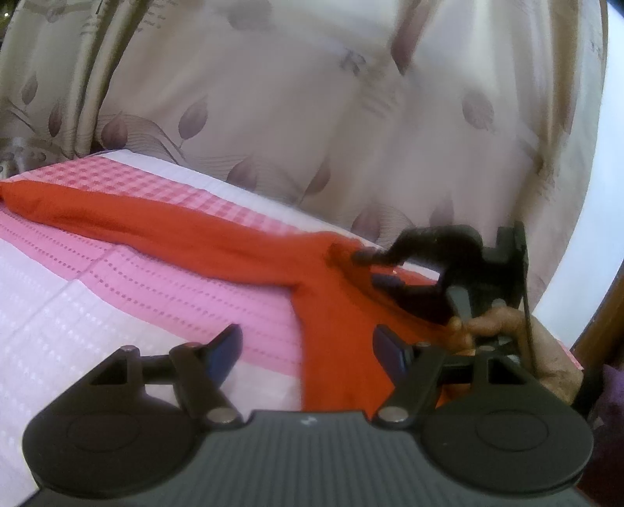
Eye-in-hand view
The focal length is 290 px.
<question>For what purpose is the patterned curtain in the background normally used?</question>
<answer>Blocking light and providing privacy</answer>
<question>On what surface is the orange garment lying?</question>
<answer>A pink-and-white sheet</answer>
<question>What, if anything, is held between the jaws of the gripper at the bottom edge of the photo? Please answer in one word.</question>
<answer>Nothing</answer>
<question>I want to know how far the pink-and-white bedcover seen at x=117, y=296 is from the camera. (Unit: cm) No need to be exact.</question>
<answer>17cm.</answer>
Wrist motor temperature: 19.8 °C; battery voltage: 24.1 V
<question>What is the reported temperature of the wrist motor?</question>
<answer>The wrist motor temperature is 19.8 °C.</answer>
